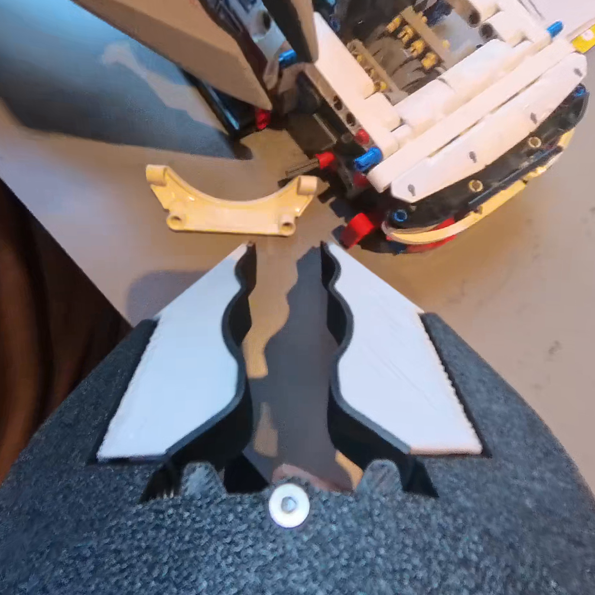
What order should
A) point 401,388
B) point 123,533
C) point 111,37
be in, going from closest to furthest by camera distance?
point 123,533 → point 401,388 → point 111,37

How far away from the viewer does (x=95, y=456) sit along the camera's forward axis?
6.3 cm

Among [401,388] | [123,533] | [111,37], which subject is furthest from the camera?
[111,37]

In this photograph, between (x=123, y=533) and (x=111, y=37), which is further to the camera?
(x=111, y=37)

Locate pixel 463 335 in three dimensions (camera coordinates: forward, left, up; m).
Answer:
(0.165, -0.077, -0.017)

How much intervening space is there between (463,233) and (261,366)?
117mm

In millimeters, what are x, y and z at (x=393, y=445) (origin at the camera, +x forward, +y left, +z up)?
(66, -18, -27)

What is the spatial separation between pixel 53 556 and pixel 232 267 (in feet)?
0.266

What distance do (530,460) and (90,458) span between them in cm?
7.8

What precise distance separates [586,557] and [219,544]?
52 mm

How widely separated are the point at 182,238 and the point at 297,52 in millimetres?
87

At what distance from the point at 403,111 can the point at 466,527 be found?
130mm

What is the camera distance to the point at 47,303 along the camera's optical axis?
0.175 metres

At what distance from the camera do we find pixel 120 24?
0.087 meters

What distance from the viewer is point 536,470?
6.2cm

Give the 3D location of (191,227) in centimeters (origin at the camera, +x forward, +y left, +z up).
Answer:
(15.4, 4.8, 3.2)

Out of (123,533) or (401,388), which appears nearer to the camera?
(123,533)

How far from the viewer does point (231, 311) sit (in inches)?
3.83

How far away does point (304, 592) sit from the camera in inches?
1.78

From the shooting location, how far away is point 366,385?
0.252 ft

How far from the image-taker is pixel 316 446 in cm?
15.0

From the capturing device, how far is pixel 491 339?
166mm
